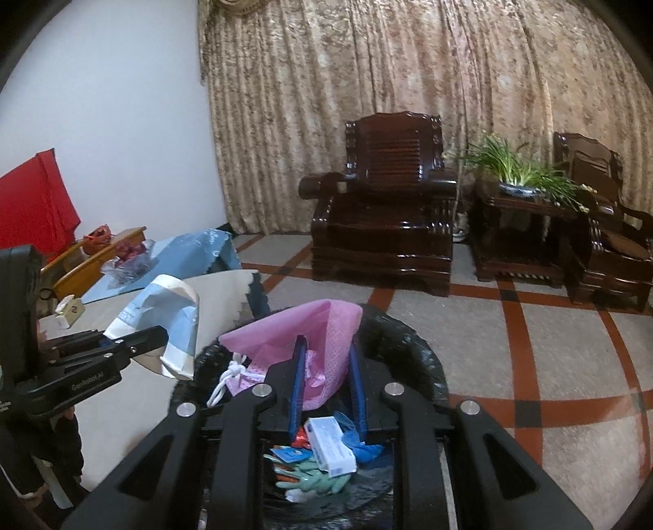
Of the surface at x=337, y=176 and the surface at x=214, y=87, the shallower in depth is the surface at x=337, y=176.
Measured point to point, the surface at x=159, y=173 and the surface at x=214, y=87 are 1.21 m apart.
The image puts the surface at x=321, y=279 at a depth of 1.55 m.
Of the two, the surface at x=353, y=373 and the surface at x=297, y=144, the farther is the surface at x=297, y=144.
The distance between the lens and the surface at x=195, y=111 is 1.96 m.
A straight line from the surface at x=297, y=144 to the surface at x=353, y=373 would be 2.31 m long.
